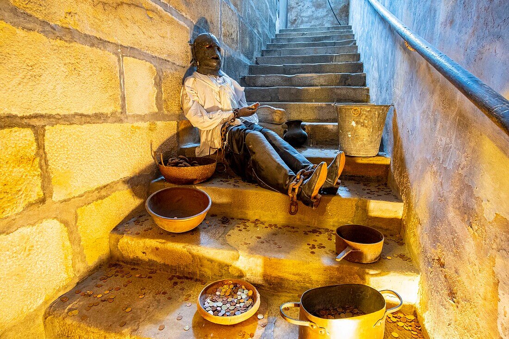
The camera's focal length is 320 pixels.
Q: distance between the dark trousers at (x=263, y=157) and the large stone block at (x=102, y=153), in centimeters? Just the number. 77.7
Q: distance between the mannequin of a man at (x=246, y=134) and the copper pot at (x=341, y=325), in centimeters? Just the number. 113.9
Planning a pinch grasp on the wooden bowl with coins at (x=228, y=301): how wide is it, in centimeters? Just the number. 23.9
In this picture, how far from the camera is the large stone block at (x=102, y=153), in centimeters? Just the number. 147.7
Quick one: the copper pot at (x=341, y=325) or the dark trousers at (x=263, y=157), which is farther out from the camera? dark trousers
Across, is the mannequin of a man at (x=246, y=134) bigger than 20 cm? yes
